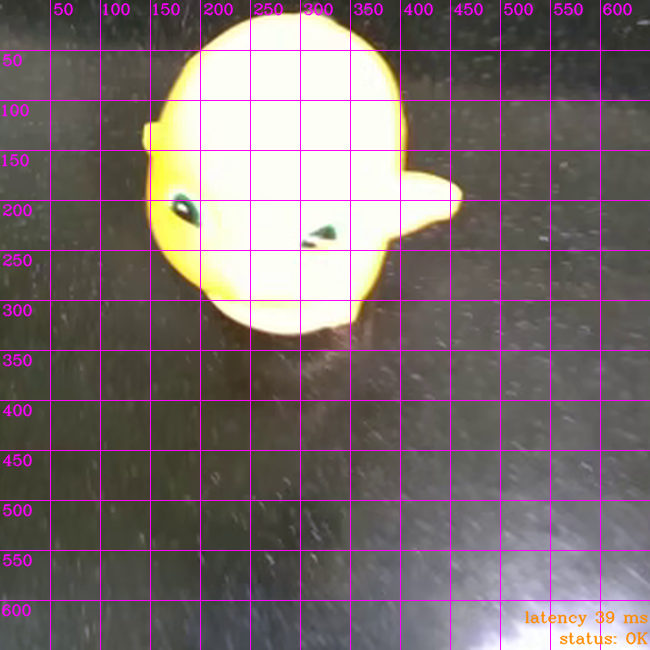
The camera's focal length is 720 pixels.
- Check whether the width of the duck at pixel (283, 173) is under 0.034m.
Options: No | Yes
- No
